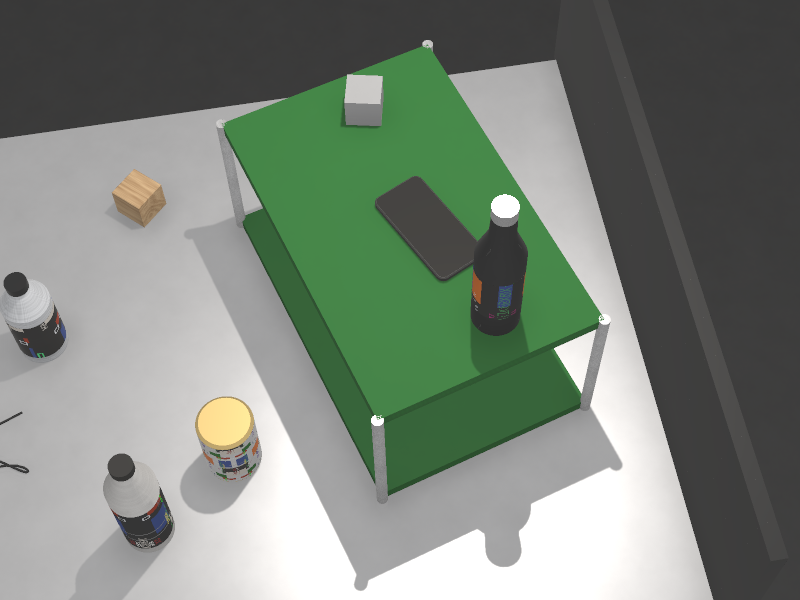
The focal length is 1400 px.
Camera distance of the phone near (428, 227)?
Somewhere near 1.73 m.
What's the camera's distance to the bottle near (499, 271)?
I'd estimate 1.54 m.
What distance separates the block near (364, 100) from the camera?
It's 1.78 m away.
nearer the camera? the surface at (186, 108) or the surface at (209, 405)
It looks like the surface at (209, 405) is nearer.
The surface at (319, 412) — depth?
I'd estimate 1.88 m.
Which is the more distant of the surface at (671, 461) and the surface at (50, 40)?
That's the surface at (50, 40).
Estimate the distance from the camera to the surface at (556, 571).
It's roughly 1.76 m from the lens.
